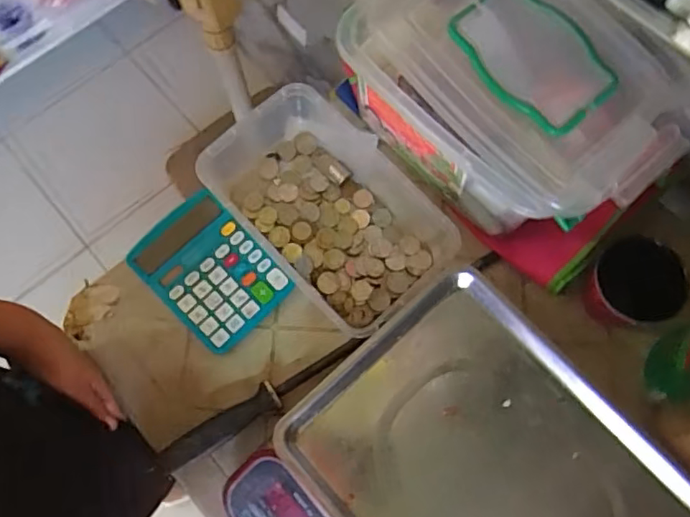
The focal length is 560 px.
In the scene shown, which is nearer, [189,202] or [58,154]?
[189,202]

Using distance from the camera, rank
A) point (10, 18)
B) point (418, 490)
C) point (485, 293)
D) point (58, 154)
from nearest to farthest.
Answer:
point (485, 293), point (418, 490), point (10, 18), point (58, 154)

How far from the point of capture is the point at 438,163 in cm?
56.0

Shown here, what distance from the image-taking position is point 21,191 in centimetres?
151.8

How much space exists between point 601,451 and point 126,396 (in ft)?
2.467

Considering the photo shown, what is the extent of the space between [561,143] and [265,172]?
32.7cm

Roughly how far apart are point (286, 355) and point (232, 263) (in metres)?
0.114

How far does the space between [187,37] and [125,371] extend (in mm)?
1121

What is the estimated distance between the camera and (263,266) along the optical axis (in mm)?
609

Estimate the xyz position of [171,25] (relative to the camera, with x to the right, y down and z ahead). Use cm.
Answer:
(-44.0, -59.2, 144.2)

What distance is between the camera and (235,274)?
1.980 ft

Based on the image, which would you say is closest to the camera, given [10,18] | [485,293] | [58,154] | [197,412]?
[485,293]

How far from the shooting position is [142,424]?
0.579 meters

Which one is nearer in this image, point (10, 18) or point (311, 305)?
point (311, 305)

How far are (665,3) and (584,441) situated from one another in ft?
2.382

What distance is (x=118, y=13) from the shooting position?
1.402 m

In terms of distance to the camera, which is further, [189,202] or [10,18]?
[10,18]

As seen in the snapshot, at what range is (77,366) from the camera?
534 mm

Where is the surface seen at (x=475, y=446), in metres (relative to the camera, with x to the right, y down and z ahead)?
(0.245, 0.352, 1.049)

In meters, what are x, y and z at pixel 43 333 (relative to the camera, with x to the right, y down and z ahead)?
(-0.271, 0.067, 0.512)

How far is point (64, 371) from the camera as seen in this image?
0.521 meters

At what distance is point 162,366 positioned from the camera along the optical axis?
59.7 cm
